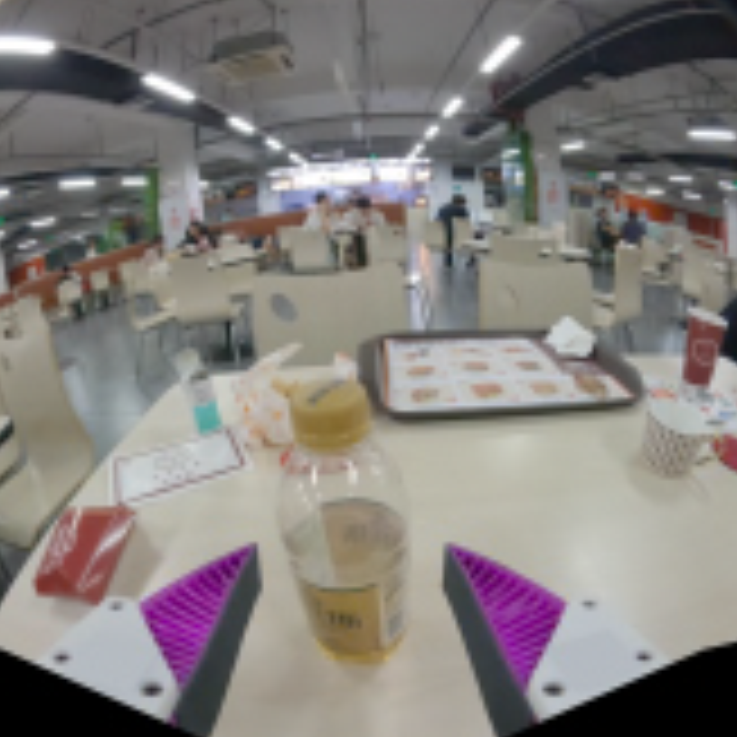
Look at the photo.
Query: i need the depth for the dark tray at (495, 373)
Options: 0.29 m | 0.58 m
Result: 0.58 m
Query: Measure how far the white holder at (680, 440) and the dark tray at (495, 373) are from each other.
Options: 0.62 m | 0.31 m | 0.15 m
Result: 0.31 m
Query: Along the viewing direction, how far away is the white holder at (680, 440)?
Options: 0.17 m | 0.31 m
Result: 0.31 m
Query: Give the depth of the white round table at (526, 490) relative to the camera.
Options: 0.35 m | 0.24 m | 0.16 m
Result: 0.35 m
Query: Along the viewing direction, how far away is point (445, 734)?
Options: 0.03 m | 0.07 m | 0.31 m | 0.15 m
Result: 0.15 m
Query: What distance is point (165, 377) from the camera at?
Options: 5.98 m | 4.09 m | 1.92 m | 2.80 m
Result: 2.80 m
